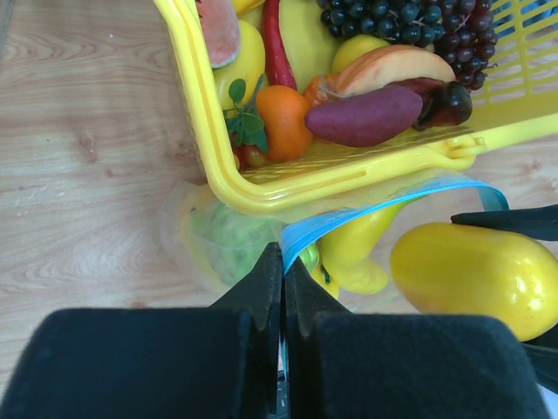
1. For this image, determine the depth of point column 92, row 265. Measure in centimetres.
34.1 centimetres.
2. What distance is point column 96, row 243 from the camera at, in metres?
0.341 metres.
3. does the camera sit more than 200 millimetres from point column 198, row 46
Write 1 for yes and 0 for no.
0
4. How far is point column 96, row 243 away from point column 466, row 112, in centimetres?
43.2 centimetres.
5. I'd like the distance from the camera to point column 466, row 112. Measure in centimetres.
39.2 centimetres.
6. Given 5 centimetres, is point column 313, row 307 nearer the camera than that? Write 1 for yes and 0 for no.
0
